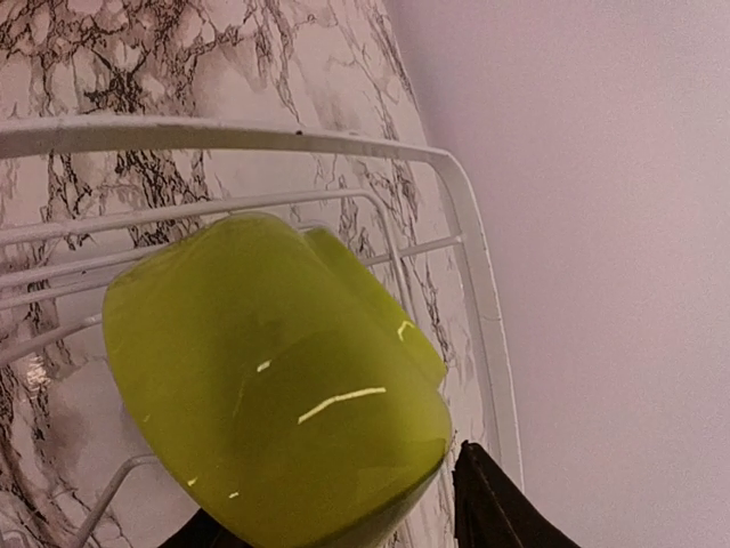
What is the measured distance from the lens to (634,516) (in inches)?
12.66

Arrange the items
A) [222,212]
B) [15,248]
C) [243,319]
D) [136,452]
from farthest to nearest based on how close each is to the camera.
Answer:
[222,212]
[136,452]
[15,248]
[243,319]

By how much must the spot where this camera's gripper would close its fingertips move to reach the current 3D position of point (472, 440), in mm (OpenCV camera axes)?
(123, 126, 283)

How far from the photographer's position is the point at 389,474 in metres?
0.074

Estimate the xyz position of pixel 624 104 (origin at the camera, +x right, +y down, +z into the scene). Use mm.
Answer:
(258, -160, 293)

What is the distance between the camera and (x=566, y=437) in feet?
1.228

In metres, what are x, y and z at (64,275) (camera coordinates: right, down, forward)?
(-0.118, 0.002, 0.130)

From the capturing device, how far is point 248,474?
0.061m

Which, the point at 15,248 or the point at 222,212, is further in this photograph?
the point at 222,212

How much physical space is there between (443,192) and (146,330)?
0.374m

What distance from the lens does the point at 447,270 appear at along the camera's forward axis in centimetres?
38.6

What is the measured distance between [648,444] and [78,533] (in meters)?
0.484

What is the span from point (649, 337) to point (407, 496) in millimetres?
365

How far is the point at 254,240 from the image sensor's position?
82mm

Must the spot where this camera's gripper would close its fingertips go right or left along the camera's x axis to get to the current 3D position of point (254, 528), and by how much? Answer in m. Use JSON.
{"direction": "left", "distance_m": 0.019}

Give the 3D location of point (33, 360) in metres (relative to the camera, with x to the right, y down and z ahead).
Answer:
(-0.124, 0.034, 0.114)

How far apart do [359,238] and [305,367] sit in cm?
21.5

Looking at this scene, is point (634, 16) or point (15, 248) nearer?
point (15, 248)

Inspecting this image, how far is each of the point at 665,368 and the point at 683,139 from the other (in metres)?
0.223

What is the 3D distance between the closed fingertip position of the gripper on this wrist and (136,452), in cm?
10.9

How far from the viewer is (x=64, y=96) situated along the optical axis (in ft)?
0.437

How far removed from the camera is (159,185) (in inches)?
6.69

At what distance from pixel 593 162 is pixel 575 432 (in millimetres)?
288

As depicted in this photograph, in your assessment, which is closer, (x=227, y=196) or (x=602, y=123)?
(x=227, y=196)

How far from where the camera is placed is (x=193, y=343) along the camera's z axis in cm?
6.7

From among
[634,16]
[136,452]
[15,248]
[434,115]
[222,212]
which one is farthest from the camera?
[434,115]

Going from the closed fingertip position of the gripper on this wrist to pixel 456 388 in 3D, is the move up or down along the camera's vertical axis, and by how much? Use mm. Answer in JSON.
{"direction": "down", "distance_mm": 62}
